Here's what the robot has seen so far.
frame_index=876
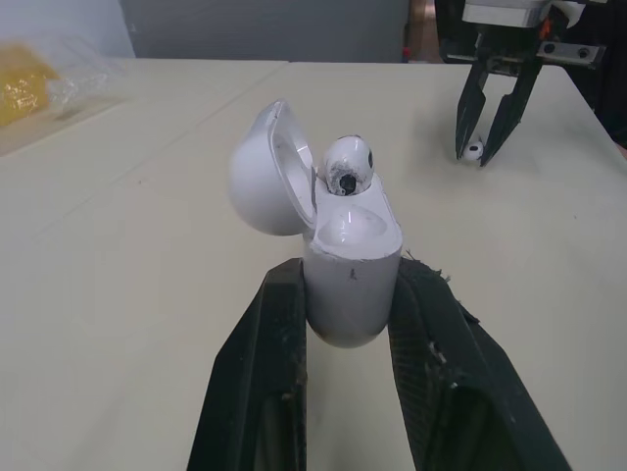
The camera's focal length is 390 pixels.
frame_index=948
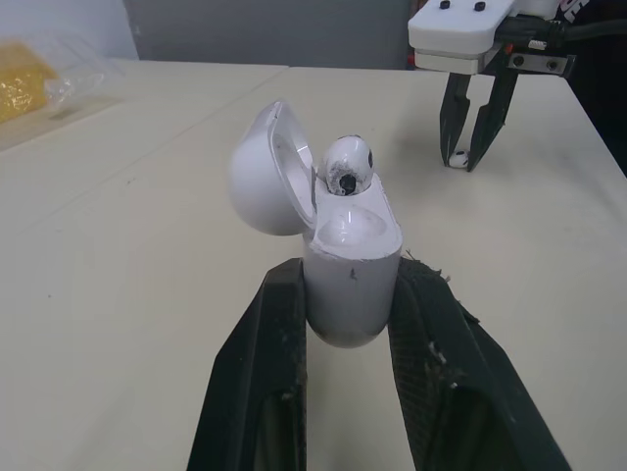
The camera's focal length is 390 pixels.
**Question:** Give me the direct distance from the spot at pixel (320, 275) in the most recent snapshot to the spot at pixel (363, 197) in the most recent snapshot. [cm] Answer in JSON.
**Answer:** {"result_cm": 2.1}

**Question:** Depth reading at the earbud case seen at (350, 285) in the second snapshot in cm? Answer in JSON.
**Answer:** {"result_cm": 7.5}

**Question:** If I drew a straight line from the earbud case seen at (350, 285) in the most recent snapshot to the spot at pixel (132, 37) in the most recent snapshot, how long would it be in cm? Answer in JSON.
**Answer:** {"result_cm": 98.9}

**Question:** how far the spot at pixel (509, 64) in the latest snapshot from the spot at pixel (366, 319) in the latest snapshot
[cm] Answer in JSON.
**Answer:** {"result_cm": 22.6}

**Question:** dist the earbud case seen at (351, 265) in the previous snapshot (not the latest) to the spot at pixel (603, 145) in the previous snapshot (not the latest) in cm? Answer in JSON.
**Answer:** {"result_cm": 36.0}

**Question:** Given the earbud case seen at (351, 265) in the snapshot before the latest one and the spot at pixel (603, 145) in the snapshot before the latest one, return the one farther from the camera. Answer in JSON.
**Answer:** {"result": "spot at pixel (603, 145) in the snapshot before the latest one"}

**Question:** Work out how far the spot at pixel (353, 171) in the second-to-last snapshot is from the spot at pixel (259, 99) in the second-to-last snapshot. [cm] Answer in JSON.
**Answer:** {"result_cm": 43.8}

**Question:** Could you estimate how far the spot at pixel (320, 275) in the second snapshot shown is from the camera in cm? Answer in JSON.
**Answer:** {"result_cm": 7.6}

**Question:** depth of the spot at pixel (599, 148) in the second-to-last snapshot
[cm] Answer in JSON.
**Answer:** {"result_cm": 32.0}

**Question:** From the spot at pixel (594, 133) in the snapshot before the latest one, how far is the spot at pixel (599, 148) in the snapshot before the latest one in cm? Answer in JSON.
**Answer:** {"result_cm": 3.2}

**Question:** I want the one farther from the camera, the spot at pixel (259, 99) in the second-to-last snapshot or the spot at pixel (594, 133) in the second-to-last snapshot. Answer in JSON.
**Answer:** {"result": "spot at pixel (259, 99) in the second-to-last snapshot"}

